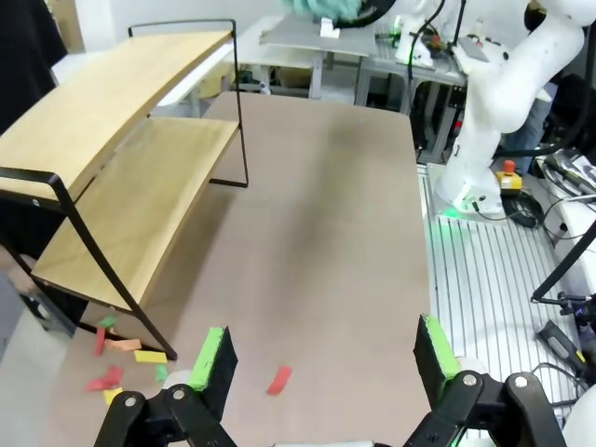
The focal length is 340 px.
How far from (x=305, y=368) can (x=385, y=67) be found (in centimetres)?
179.7

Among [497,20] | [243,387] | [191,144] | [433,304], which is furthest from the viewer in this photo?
[497,20]

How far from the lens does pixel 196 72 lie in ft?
3.744

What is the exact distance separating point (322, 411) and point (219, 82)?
2.892 meters

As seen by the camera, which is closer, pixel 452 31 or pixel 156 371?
pixel 156 371

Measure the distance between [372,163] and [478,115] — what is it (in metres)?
0.294

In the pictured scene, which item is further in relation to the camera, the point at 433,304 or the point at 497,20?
the point at 497,20

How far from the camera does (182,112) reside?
1.287 metres

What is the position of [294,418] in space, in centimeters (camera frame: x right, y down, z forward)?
(-1.0, 26.7, 42.4)

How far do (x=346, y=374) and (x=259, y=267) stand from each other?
239 mm

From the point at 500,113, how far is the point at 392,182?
0.304m

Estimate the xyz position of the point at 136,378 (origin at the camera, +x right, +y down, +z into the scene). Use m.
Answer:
(-0.254, 0.230, 0.441)

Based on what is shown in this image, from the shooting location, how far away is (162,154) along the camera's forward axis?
539 mm

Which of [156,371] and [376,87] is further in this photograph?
[376,87]

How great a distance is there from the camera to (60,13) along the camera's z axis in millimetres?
1360

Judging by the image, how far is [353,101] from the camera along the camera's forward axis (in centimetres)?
203.3

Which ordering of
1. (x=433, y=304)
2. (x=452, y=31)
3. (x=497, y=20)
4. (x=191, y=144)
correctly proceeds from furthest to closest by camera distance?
(x=497, y=20) → (x=452, y=31) → (x=433, y=304) → (x=191, y=144)

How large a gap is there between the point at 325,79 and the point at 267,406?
7.235ft

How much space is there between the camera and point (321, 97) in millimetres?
2051

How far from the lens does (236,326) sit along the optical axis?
51.5 centimetres

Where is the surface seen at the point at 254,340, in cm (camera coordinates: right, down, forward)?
(-7.3, 17.3, 50.0)

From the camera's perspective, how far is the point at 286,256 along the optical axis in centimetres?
61.0

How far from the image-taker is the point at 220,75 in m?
2.699
